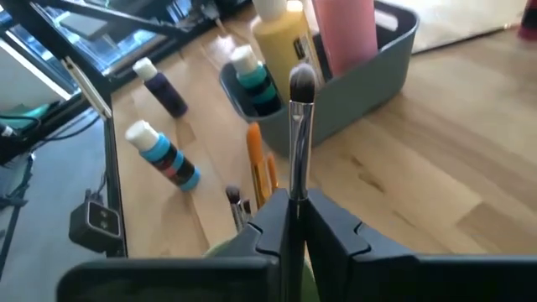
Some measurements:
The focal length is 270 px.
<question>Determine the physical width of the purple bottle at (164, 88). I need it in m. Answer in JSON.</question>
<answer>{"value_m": 0.033}</answer>
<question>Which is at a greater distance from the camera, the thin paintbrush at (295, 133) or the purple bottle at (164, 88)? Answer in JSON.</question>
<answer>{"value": "purple bottle"}</answer>
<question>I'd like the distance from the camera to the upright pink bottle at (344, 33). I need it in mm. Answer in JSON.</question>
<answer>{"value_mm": 253}</answer>
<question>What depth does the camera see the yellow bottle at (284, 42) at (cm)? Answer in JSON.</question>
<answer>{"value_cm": 23.2}</answer>
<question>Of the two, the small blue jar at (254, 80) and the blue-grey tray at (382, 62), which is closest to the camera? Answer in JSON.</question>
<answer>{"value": "blue-grey tray"}</answer>
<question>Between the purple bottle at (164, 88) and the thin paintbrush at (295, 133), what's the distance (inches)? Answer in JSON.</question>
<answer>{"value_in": 15.6}</answer>
